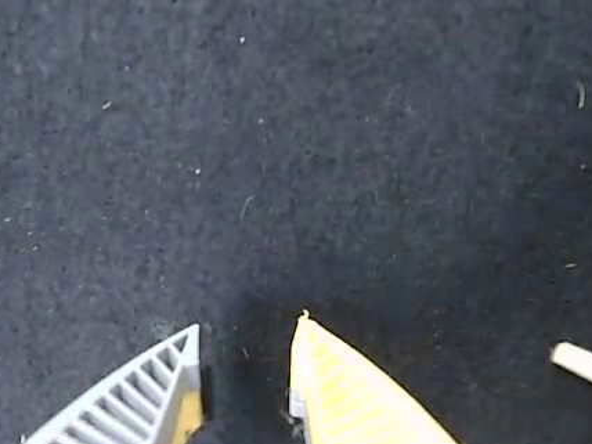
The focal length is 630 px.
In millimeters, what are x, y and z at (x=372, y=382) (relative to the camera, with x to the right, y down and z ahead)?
(13, 27, 107)

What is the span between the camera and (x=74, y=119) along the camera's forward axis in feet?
0.45

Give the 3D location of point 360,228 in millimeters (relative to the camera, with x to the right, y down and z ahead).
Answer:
(13, 1, 134)

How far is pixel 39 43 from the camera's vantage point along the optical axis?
140 mm

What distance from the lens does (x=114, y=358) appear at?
13.5 centimetres

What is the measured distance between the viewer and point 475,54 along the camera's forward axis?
0.440ft

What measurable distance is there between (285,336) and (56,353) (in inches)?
2.04

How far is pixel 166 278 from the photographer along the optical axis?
0.445 feet

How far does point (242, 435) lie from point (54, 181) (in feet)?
0.23

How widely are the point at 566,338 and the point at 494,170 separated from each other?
0.04 m

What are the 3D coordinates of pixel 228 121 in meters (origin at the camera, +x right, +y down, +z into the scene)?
(-0.015, -0.022, 0.136)

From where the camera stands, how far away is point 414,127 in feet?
0.44

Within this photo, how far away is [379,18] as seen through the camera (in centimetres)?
13.5

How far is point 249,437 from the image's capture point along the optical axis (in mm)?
133

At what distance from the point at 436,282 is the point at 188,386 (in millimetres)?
55

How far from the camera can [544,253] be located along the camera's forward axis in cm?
13.2

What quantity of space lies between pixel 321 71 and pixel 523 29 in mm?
41

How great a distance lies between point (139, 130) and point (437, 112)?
2.51 inches
